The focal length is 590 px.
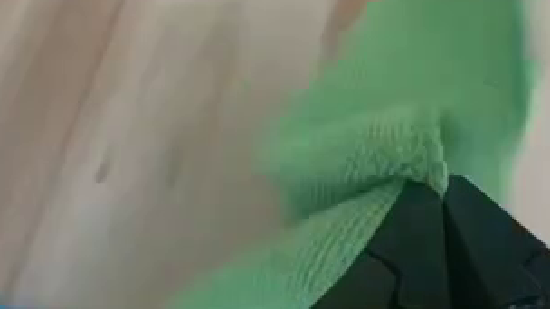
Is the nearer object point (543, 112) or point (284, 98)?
point (284, 98)

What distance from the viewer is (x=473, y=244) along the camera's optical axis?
2.93 inches

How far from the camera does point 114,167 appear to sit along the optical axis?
249mm

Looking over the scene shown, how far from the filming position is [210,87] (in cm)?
27.4

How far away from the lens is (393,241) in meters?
0.08

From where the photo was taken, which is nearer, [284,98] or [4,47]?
[4,47]

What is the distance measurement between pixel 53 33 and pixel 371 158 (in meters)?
0.18

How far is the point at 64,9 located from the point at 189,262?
11.8cm

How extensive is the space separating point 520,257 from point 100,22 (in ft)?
0.75

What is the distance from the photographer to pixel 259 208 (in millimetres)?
270

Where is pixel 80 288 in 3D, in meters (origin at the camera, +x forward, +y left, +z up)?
(0.234, 0.070, -0.048)

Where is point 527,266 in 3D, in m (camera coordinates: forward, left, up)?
(0.067, -0.030, -0.014)

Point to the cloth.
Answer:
(422,114)

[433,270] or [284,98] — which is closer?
[433,270]

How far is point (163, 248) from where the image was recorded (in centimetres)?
24.9

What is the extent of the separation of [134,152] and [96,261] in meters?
0.04

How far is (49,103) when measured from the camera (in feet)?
0.81

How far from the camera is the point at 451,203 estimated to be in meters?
0.09
